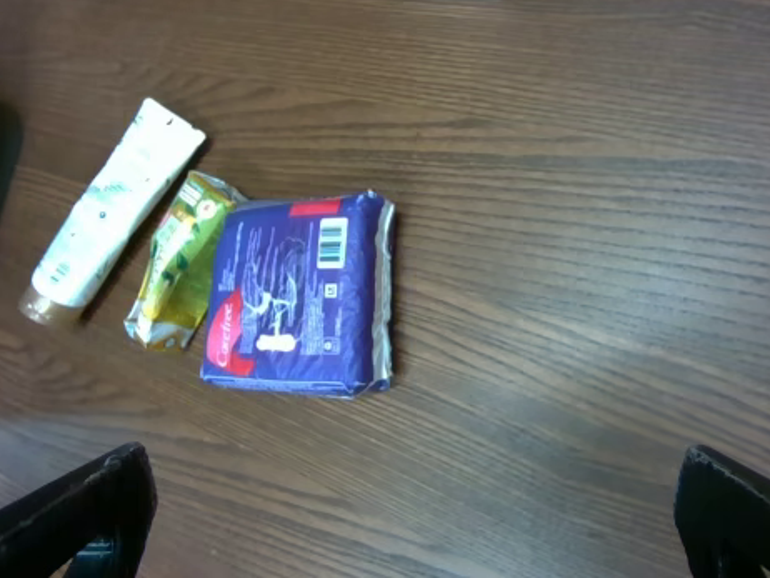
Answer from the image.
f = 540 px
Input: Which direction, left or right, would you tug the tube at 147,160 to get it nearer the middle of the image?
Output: right
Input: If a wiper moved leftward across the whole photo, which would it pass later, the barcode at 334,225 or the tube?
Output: the tube
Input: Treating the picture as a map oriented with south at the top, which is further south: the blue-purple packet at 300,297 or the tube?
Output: the tube
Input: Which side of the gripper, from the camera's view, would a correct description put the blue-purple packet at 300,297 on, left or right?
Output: left
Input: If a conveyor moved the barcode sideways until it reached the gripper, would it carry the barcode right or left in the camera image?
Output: right
